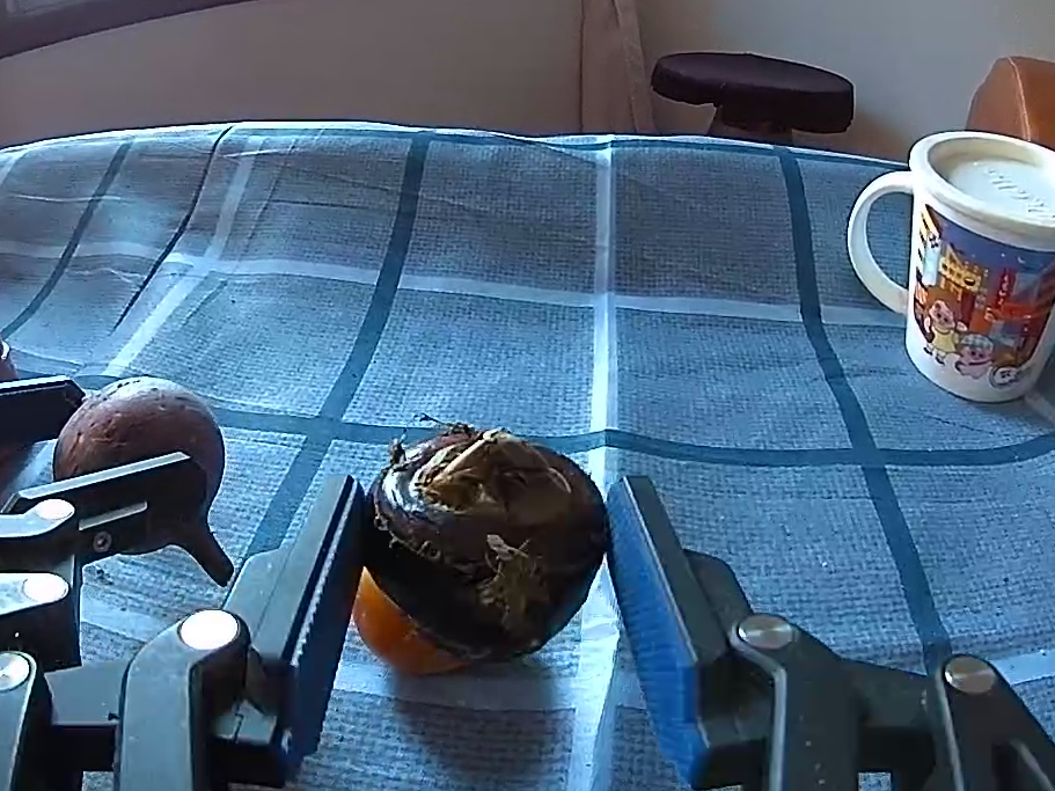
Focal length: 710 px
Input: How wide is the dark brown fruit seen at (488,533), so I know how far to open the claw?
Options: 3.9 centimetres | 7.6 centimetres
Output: 3.9 centimetres
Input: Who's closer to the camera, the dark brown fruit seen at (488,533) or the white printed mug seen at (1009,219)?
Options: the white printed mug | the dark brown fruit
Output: the dark brown fruit
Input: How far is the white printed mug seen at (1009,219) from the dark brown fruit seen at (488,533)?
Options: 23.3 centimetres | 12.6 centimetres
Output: 23.3 centimetres
